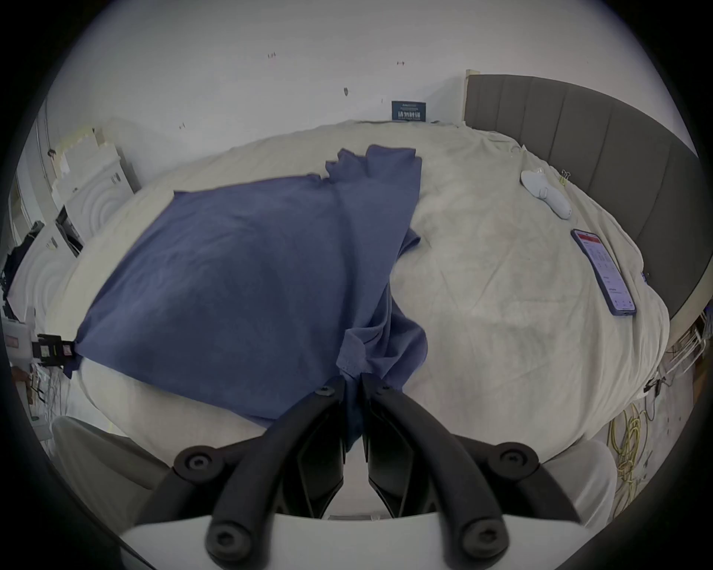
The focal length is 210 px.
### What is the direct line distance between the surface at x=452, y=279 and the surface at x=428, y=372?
90 millimeters

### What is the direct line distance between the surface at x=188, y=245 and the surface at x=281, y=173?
230 millimeters

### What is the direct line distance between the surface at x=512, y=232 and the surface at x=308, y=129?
1057 millimeters

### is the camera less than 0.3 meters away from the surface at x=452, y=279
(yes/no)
yes

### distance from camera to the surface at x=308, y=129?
858 millimeters

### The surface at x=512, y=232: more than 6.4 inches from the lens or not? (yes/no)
yes

